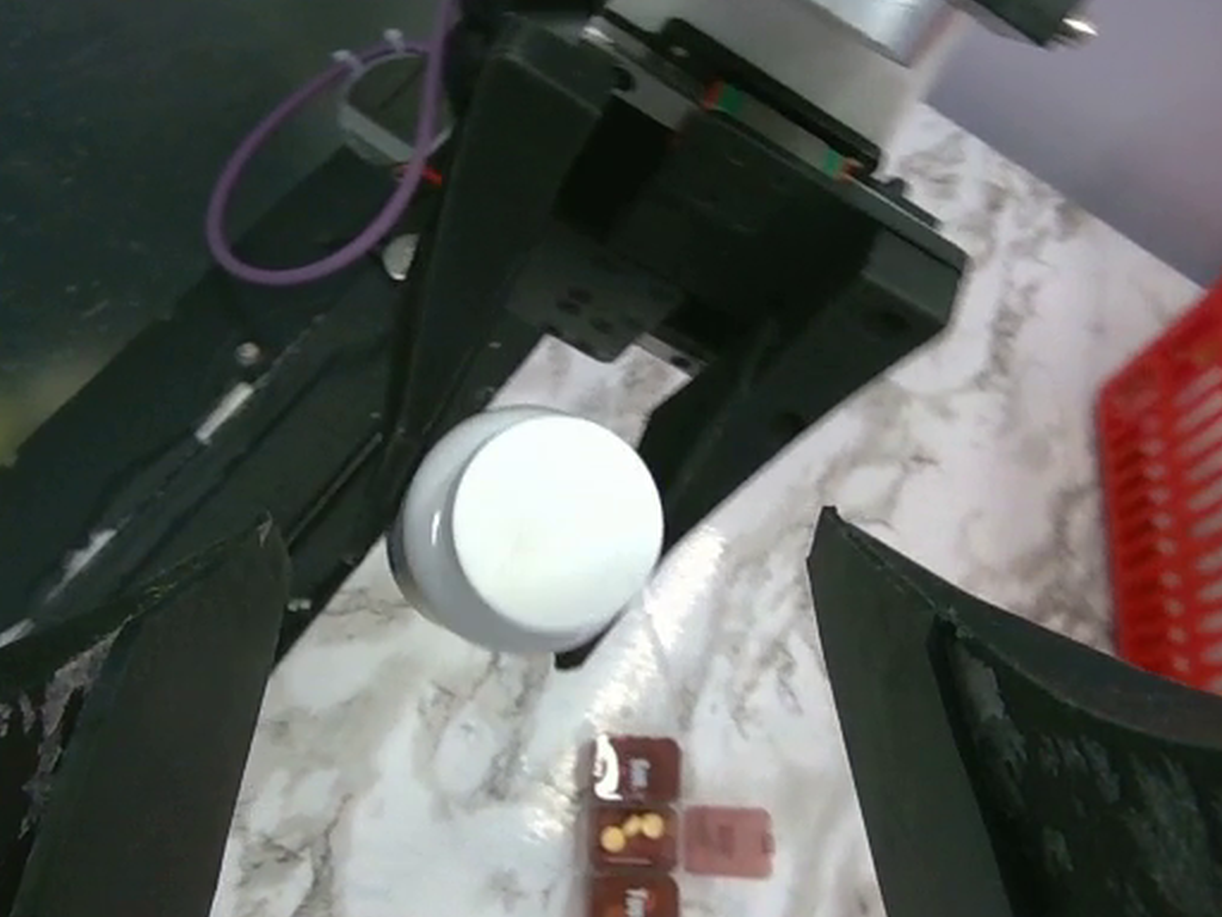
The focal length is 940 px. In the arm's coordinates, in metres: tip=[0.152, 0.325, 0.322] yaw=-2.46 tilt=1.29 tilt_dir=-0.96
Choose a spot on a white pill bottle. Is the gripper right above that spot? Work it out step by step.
White pill bottle: pixel (531, 528)
Spot straight below the gripper: (527, 574)
Gap right in the image ≈ 0.001 m
Gap up in the image ≈ 0.009 m
Image right, in the arm's axes = (cos(yaw), sin(yaw)) = (cos(-2.46), sin(-2.46)) = (-0.777, -0.630)
Image up, in the arm's axes = (-sin(yaw), cos(yaw)) = (0.630, -0.777)
Move = gap right · image right + gap up · image up = 0.001 · (-0.777, -0.630) + 0.009 · (0.630, -0.777) = (0.005, -0.008) m
Goal = tip + move = (0.152, 0.325) + (0.005, -0.008) = (0.157, 0.317) m
Distance to move = √(0.005² + (-0.008)²) = 0.009 m
Lined up (within 0.02 m)? 0.009 < 0.02, so yes
